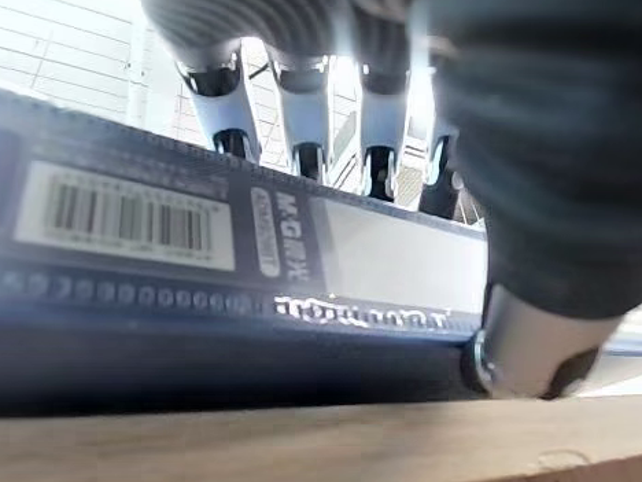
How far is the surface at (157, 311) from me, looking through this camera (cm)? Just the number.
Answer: 7.8
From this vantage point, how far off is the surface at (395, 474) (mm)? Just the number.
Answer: 80
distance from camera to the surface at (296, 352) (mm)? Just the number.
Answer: 79
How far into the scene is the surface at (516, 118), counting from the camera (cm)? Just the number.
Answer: 6.2
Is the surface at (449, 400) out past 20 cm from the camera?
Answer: no
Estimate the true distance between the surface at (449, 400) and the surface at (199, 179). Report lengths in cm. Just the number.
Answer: 7.4
